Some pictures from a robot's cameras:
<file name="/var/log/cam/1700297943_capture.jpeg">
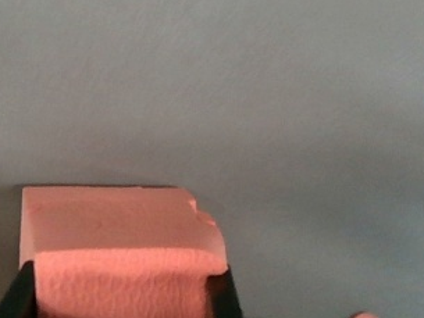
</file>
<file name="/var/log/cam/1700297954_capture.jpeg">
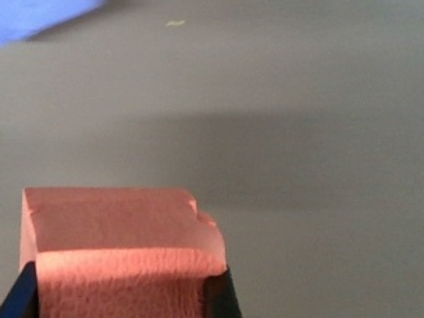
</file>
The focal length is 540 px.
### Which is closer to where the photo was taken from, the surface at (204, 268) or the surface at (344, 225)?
The closer one is the surface at (204, 268).

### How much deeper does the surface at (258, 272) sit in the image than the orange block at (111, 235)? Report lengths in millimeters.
The surface at (258, 272) is farther by 236 millimeters.

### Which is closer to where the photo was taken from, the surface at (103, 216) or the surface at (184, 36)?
The surface at (103, 216), I think.

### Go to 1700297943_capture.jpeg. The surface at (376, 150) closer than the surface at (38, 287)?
No

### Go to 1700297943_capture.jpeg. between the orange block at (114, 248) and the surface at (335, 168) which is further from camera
It's the surface at (335, 168).

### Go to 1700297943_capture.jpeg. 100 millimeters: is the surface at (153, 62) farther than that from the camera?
Yes

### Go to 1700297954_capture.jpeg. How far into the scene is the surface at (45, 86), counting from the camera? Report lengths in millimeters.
Looks like 317 millimeters.

